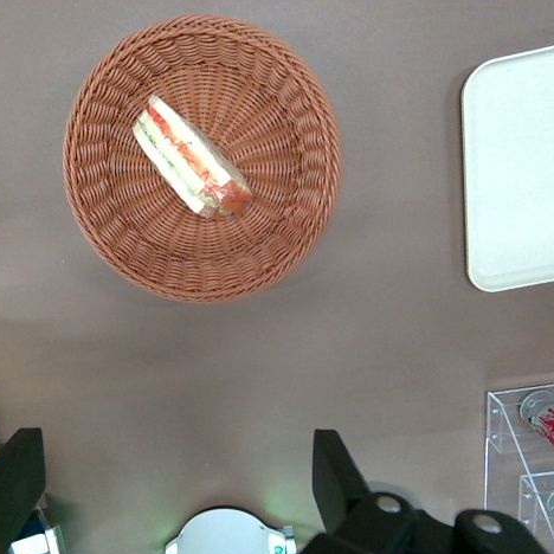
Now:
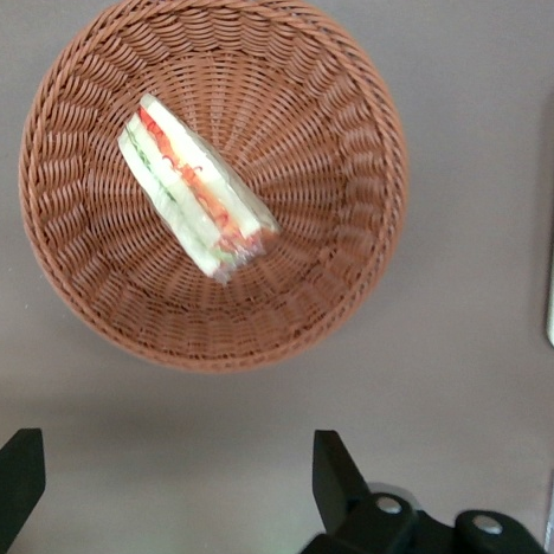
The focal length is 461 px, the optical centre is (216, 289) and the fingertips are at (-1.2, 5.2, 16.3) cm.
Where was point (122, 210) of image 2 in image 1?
[136, 182]
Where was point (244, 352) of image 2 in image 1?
[229, 286]
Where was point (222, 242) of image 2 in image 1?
[205, 189]
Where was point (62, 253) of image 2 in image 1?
[93, 214]
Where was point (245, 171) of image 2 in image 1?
[225, 149]
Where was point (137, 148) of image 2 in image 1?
[147, 133]
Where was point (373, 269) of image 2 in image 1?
[320, 218]
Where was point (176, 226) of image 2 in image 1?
[175, 182]
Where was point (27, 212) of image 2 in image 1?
[68, 182]
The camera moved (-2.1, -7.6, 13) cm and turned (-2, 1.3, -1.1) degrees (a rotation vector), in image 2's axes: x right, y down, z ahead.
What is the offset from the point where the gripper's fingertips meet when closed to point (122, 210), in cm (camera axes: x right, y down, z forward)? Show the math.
Match in image 1: (136, 182)
Lens distortion: small
With the camera's turn undone = (136, 182) rotated by (2, -1.3, 1.1) degrees = (127, 163)
Disparity in y = 163 − 210 = -47 px
Pixels from centre = 163 − 289 = -126 px
Depth = (focal length × move down − pixels from centre × move ahead) ÷ disparity = (461 × (-7.6) − (-126) × 13) ÷ (-47) = (-3503.6 − (-1638)) ÷ (-47) = -1865.6 ÷ (-47) = 39.7 cm
Right of the camera = (x − centre x) × depth ÷ focal length = (122 − 216) × 39.7 ÷ 461 = -8.1 cm
Down from the camera = (y − centre y) × depth ÷ focal length = (210 − 289) × 39.7 ÷ 461 = -6.8 cm
Offset = (right, down, depth) − fingertips = (-8.1, -6.8, 39.7) − (-1.2, 5.2, 16.3) = (-6.9, -12.0, 23.4) cm
Is that point where the fingertips would close? no
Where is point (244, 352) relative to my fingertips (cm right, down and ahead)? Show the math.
Match in image 1: (229, 286)
Lens distortion: small
With the camera's turn undone = (229, 286) rotated by (2, -1.3, 1.1) degrees = (219, 270)
Disparity in y = 270 − 352 = -82 px
Pixels from centre = 270 − 289 = -19 px
Depth = (focal length × move down − pixels from centre × move ahead) ÷ disparity = (461 × (-7.6) − (-19) × 13) ÷ (-82) = (-3503.6 − (-247)) ÷ (-82) = -3256.6 ÷ (-82) = 39.7 cm
Right of the camera = (x − centre x) × depth ÷ focal length = (244 − 216) × 39.7 ÷ 461 = 2.4 cm
Down from the camera = (y − centre y) × depth ÷ focal length = (352 − 289) × 39.7 ÷ 461 = 5.4 cm
Offset = (right, down, depth) − fingertips = (2.4, 5.4, 39.7) − (-1.2, 5.2, 16.3) = (3.6, 0.2, 23.4) cm
Is that point where the fingertips would close? no
